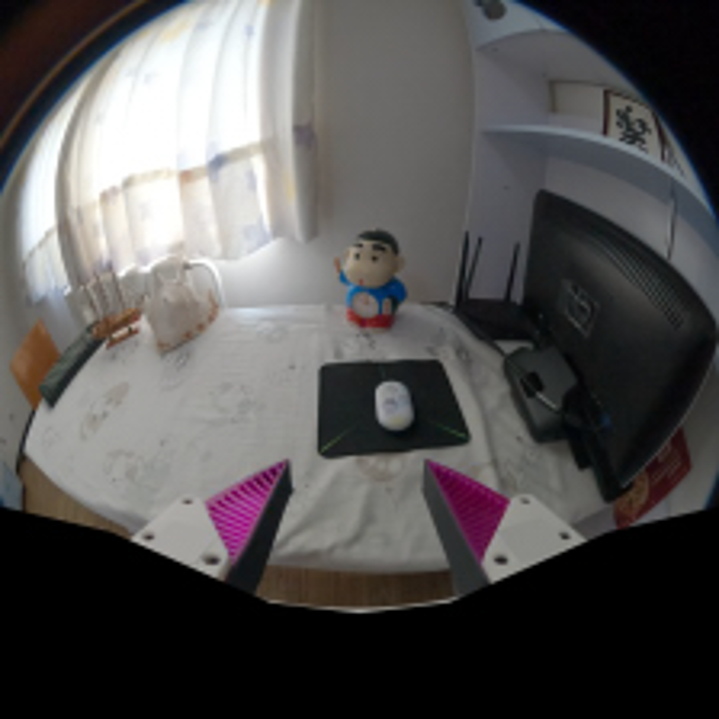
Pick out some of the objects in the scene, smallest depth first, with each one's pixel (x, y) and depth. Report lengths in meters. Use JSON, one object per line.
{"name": "white computer mouse", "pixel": [393, 402], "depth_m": 0.461}
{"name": "black mouse pad", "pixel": [345, 389], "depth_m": 0.515}
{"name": "cartoon boy figurine", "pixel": [370, 264], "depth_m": 0.539}
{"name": "white pitcher", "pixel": [174, 312], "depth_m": 0.554}

